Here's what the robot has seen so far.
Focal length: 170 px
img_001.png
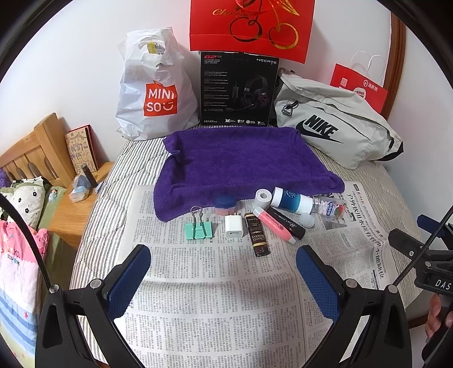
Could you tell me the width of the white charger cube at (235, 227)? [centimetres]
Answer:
2.8 cm.
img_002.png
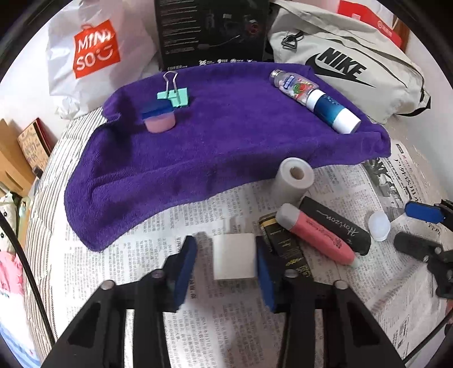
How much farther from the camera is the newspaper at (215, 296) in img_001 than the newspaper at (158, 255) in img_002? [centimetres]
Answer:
7.6 cm.
